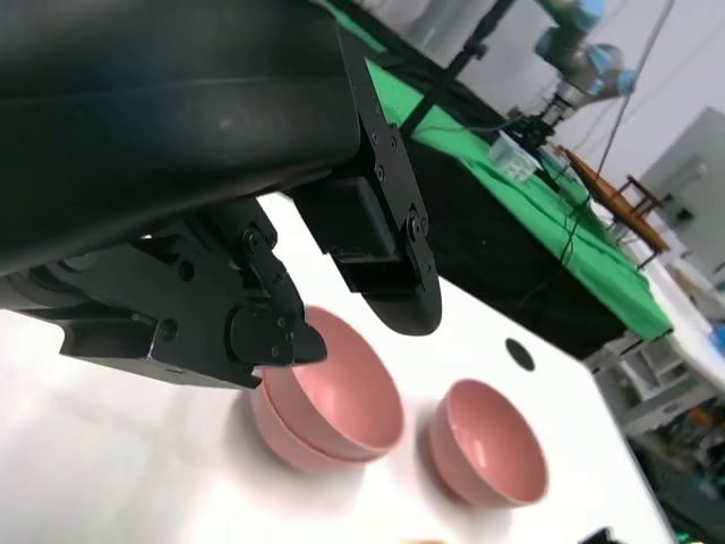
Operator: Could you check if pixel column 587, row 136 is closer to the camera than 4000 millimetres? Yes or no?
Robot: yes
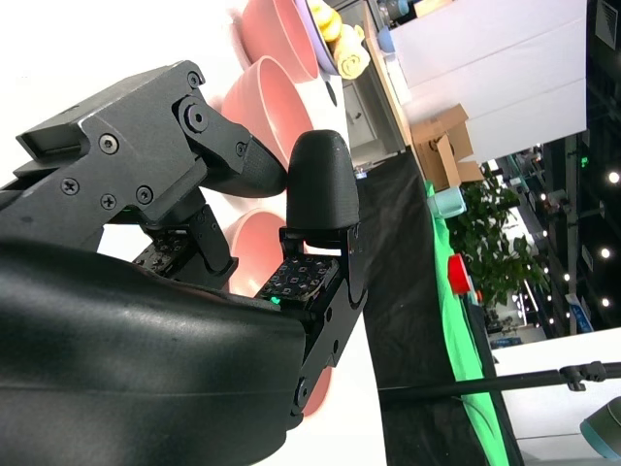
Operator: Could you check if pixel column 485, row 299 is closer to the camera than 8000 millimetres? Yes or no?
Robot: yes
